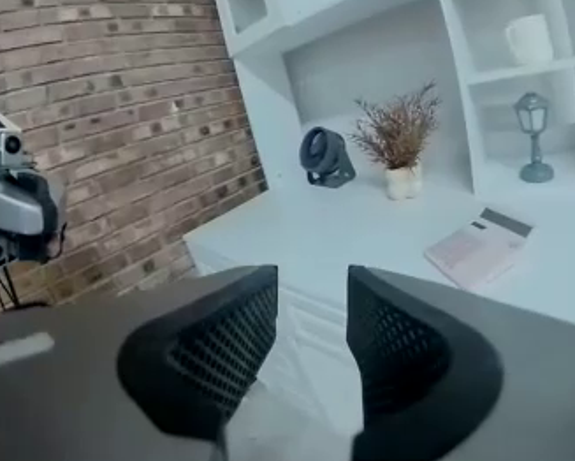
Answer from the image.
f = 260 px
Prompt: Is the distance from the camera to the spot at (282, 51) greater than the distance to the pale pink calculator seen at (477, 247)? (yes/no)
Response: Yes

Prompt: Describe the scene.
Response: A white desk with built-in shelves stands beside a brick wall, seen past two black gripper fingers. On it are a dark round fan-like object, dried brown stems in a pale pot, and a flat pinkish object with a dark strip. A white mug and a small lantern-style lamp sit in the shelves, and part of a robotic-looking device is at the left.

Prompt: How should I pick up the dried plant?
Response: Grip the pot gently, avoiding the brittle stems

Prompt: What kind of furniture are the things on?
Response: A white desk with shelves

